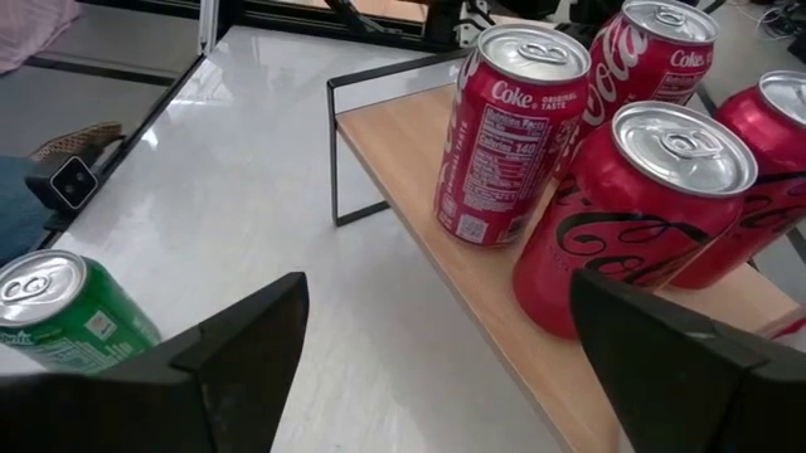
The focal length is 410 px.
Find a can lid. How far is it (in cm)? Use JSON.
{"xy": [684, 150], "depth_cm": 15.2}
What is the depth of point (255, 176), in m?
0.496
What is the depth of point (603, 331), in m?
0.091
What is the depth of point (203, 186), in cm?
47.8
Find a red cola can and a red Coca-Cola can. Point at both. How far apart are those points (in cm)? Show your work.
Red cola can: at (647, 200), depth ≈ 14.9 cm
Red Coca-Cola can: at (522, 86), depth ≈ 18.2 cm
Offset in the image plane ≈ 6.4 cm
Depth offset = 18.2 - 14.9 = 3.3 cm
Distance = √(offset in the image plane² + depth offset²) = √(6.4² + 3.3²) = 7.2 cm
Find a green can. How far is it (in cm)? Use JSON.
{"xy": [73, 322], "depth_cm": 25.1}
